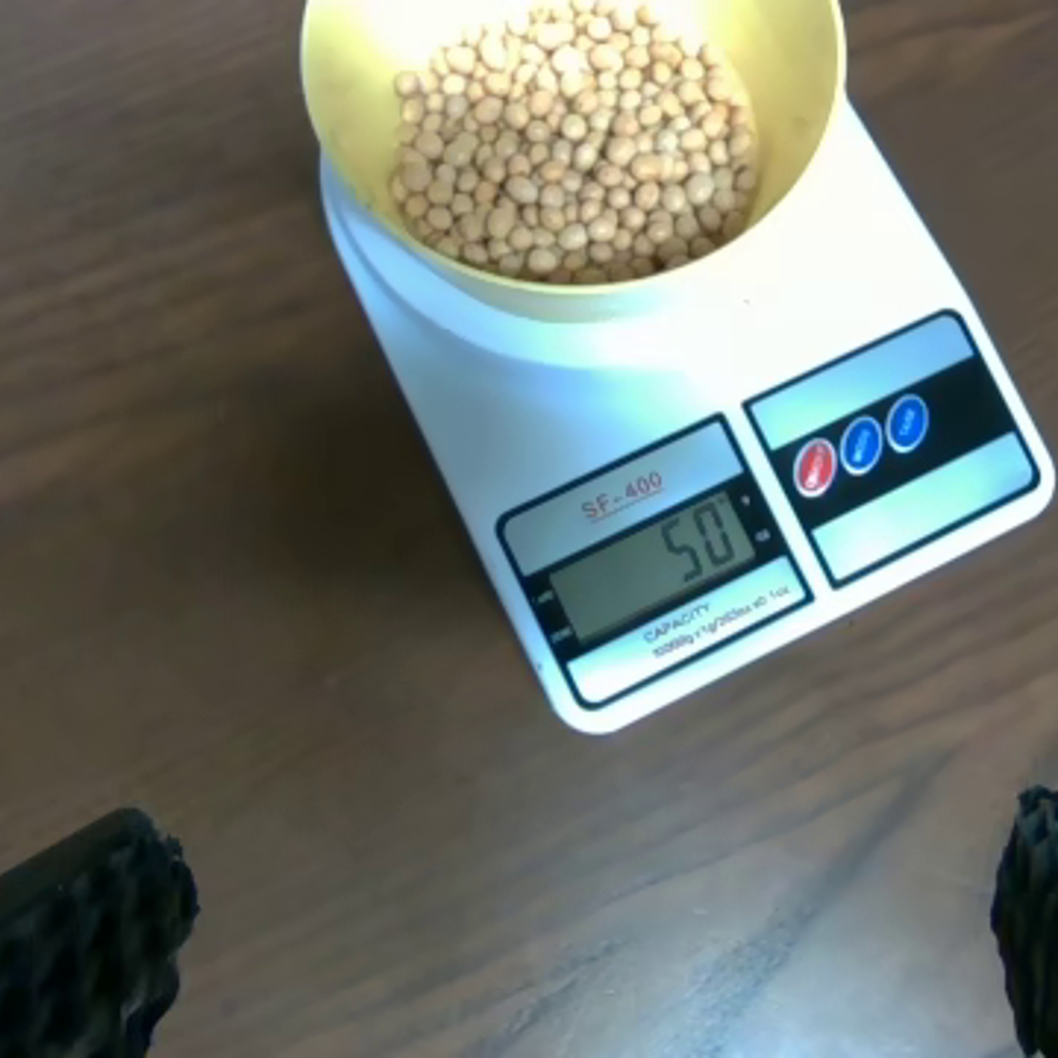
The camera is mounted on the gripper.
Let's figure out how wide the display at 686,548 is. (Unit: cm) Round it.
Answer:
2 cm
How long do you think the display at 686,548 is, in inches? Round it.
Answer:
2 in
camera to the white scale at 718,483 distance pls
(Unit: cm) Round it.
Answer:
25 cm
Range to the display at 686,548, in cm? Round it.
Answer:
25 cm
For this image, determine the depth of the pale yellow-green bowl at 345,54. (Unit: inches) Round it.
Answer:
8 in
